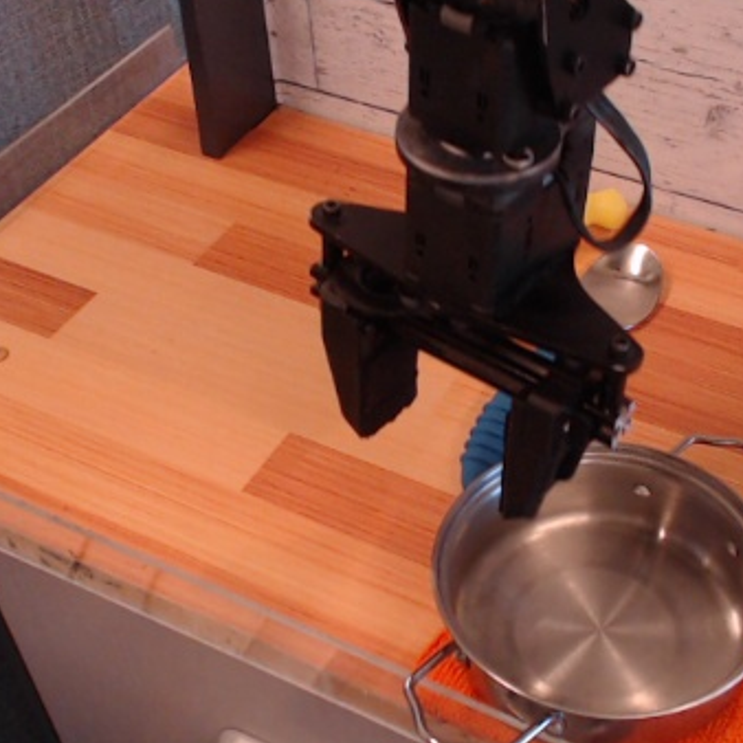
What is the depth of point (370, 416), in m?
0.39
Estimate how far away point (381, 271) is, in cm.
37.0
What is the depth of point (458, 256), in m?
0.33
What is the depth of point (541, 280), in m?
0.35
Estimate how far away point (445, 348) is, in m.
0.36
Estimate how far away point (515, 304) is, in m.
0.34
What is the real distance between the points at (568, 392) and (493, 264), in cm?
3.9
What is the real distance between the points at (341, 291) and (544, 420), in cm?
6.9
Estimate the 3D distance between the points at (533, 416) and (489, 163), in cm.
6.9
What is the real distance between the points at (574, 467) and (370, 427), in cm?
6.3
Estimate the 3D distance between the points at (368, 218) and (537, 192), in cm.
5.9
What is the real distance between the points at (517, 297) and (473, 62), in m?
0.07
